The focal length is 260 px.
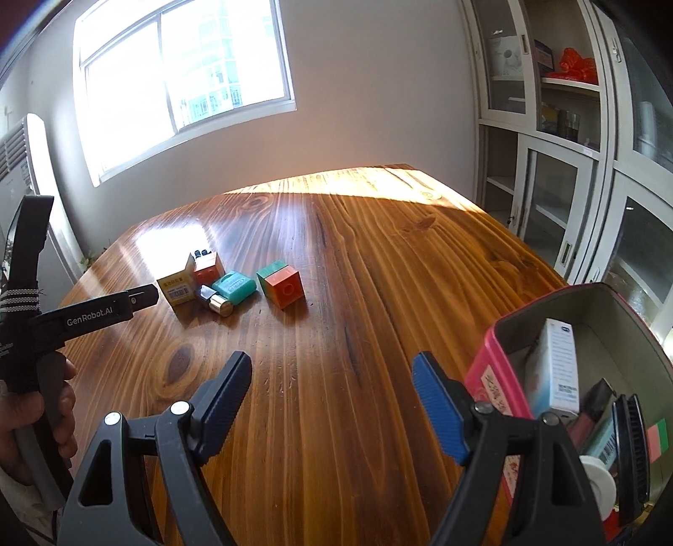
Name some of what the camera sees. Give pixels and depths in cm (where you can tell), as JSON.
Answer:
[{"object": "white lid", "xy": [597, 482]}, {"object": "black comb", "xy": [631, 453]}, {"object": "pink bin", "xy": [492, 370], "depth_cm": 12.6}, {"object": "white box", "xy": [555, 370]}]

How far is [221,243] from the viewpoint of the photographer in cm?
41.8

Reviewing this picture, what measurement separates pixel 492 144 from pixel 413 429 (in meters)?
1.54

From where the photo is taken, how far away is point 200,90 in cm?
94.2

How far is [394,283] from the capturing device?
0.27 m

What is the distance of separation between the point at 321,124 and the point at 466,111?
0.79m

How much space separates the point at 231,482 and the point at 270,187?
0.67 meters

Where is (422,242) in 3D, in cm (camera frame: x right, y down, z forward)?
(12.4, -6.0, 33.1)

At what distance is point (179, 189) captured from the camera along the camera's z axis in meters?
1.15

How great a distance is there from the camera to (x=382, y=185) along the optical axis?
21.80 inches

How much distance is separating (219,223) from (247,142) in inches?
32.43

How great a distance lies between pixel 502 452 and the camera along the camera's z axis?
0.159 feet

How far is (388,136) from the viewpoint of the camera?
1.11 metres

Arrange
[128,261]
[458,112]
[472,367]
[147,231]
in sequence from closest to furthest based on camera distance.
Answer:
[472,367] < [128,261] < [147,231] < [458,112]

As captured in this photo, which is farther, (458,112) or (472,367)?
(458,112)

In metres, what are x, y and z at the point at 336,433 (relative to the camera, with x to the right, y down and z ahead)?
(0.004, 0.099, 0.156)

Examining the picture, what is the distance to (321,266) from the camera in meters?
0.32

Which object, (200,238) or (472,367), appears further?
(200,238)
